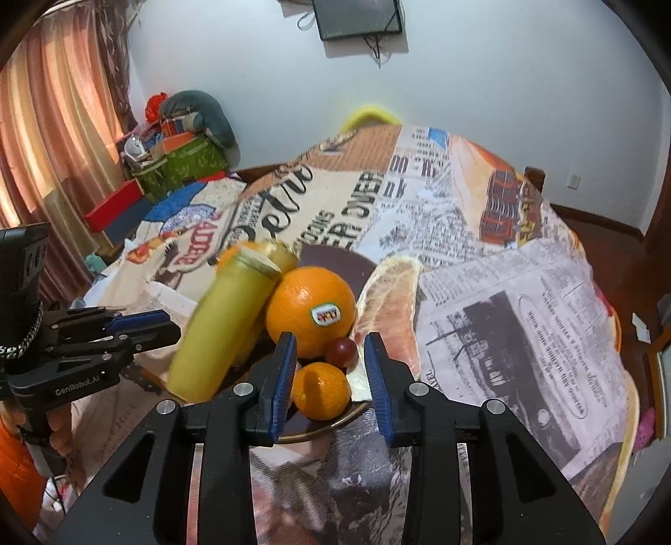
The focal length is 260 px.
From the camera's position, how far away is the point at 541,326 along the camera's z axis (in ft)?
0.580

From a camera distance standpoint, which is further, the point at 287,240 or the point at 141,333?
the point at 287,240

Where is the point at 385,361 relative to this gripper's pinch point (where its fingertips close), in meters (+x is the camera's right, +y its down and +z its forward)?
(0.021, -0.005, -0.034)

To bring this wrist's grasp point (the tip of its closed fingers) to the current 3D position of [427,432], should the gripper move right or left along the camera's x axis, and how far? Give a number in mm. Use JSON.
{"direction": "right", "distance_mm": 26}

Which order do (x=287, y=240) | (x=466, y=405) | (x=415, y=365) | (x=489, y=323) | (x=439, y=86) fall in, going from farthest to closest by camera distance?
(x=439, y=86), (x=287, y=240), (x=489, y=323), (x=415, y=365), (x=466, y=405)

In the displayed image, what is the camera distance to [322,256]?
256 mm

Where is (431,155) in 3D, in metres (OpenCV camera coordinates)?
(0.201, -0.239, 0.435)

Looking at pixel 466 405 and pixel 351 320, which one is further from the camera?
pixel 351 320

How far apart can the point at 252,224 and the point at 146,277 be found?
19.1 centimetres

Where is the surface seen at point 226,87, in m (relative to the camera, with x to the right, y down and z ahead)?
(-0.622, -1.176, 1.189)

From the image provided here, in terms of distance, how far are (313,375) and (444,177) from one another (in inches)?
15.83

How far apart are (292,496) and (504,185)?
0.512 m

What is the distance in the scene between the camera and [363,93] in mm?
1078

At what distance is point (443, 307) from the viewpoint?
0.204 m

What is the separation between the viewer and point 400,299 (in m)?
0.176

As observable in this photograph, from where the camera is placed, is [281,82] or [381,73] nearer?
[381,73]

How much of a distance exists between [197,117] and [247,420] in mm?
1712

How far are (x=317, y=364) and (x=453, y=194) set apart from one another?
0.339 meters

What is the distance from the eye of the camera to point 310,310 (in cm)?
15.8

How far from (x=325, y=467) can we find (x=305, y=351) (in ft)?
0.262

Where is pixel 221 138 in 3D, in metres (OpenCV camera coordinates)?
(-0.669, -0.882, 1.364)

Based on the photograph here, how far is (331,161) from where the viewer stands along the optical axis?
18.40 inches

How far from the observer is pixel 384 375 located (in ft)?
0.284

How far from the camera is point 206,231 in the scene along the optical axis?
0.357m

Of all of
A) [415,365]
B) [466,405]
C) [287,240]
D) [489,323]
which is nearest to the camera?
[466,405]

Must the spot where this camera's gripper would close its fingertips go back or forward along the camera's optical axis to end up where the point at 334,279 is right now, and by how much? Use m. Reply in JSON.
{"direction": "forward", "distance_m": 0.044}

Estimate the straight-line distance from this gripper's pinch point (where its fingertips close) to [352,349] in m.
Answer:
0.038
